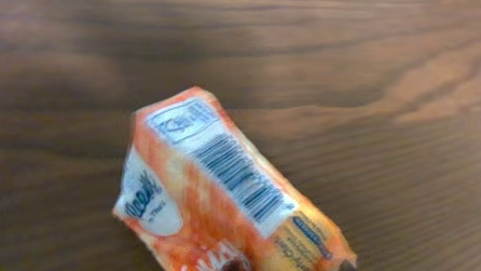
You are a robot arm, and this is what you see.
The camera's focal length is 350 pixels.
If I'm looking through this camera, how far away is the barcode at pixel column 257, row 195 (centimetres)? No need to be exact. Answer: The barcode at pixel column 257, row 195 sits about 9 centimetres away.
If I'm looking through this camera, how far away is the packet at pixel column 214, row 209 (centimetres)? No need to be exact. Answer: The packet at pixel column 214, row 209 sits about 9 centimetres away.
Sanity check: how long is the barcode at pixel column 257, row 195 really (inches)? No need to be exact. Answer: close to 1 inch
